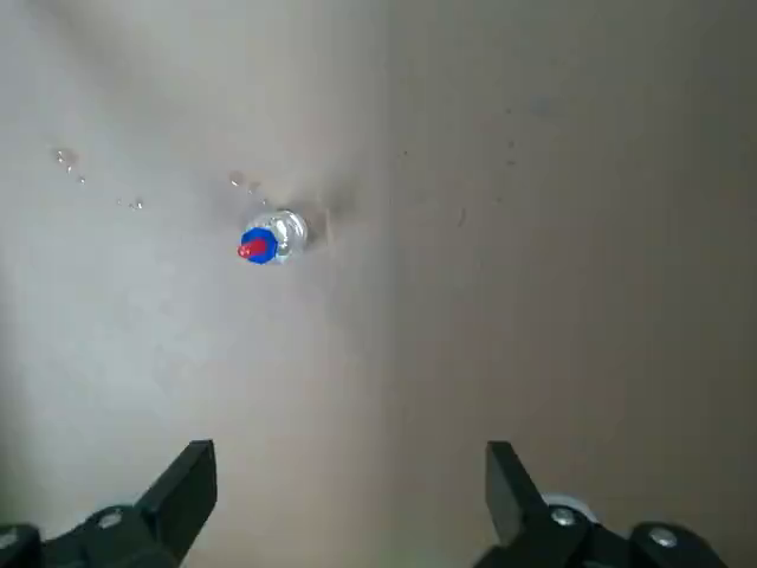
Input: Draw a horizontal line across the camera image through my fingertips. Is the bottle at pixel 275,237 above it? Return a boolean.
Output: True
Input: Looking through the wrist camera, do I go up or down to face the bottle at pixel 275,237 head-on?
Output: Up
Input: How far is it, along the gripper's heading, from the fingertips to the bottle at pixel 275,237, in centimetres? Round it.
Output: Around 31 cm
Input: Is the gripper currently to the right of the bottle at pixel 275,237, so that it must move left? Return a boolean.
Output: True
